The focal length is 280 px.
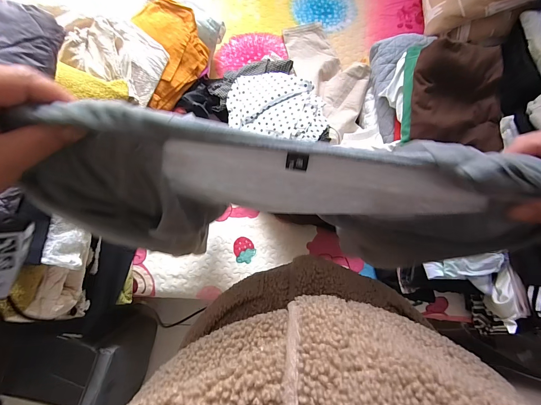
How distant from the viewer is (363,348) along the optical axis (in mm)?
155

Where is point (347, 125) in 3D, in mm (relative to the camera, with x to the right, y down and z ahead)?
(228, -224, 833)

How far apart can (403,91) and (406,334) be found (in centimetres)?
72.6

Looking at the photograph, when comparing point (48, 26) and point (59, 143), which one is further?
point (48, 26)

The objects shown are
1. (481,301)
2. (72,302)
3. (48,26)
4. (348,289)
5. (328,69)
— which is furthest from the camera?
(328,69)

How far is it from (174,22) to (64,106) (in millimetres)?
821

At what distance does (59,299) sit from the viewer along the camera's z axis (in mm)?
629

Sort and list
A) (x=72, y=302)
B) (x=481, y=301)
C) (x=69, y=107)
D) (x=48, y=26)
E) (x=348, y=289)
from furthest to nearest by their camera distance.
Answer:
(x=481, y=301) → (x=72, y=302) → (x=48, y=26) → (x=348, y=289) → (x=69, y=107)

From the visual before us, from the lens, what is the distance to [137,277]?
34.29 inches

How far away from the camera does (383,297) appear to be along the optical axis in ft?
0.992

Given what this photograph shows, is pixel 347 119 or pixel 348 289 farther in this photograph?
pixel 347 119

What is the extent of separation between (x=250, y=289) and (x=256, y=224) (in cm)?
59.1

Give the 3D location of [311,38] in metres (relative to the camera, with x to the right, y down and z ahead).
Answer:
(0.151, -0.590, 1.041)

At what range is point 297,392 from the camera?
0.138 meters

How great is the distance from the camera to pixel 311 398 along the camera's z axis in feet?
0.440

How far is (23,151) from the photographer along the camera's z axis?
20.2 centimetres

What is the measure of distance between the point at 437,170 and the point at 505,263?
2.433 ft

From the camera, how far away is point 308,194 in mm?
269

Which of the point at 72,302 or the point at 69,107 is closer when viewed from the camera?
the point at 69,107

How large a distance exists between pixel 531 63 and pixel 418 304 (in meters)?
0.753

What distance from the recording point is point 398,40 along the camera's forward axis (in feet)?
2.842

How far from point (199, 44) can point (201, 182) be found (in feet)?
2.597

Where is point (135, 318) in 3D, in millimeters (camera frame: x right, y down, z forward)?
(-509, 442, 1082)
